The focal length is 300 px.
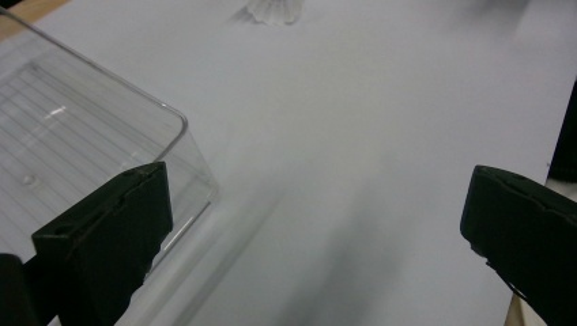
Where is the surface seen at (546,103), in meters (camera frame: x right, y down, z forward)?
(0.214, -0.049, 0.241)

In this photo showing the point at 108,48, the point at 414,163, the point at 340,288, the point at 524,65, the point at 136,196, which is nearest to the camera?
the point at 136,196

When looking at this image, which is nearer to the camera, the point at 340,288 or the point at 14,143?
the point at 340,288

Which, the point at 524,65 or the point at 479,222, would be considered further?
the point at 524,65

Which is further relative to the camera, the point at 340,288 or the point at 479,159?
the point at 479,159

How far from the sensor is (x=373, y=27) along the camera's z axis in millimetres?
293

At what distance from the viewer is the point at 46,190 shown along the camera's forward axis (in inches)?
8.34

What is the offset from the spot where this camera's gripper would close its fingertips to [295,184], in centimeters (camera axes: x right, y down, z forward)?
(-0.4, 0.9, 9.8)

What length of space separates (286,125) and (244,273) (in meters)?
0.115

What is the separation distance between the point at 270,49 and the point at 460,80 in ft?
0.570

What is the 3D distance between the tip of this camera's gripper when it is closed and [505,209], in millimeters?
59

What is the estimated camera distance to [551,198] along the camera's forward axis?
0.066 metres

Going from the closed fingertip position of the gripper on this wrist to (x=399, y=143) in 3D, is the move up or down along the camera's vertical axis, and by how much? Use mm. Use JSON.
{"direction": "up", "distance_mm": 21}

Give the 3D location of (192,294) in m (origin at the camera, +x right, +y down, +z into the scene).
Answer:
(-0.056, 0.079, 0.175)

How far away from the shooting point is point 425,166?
0.215m

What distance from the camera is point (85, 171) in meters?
0.218

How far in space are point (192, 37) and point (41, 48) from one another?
152 mm

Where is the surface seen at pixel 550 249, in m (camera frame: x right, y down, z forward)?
(0.056, 0.019, 0.063)

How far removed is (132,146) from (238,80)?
10.3 centimetres

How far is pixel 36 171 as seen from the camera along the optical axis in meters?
0.221

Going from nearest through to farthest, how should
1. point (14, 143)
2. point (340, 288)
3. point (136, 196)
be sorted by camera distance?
point (136, 196) < point (340, 288) < point (14, 143)

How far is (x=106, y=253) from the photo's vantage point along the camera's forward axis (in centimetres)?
6.3

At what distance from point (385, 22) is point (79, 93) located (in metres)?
0.298

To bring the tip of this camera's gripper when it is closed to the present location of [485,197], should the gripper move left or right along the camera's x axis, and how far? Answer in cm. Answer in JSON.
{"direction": "right", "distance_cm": 4.3}

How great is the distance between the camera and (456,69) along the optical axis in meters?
0.262

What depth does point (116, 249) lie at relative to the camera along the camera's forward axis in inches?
2.62

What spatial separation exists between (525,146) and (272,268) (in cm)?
21.0
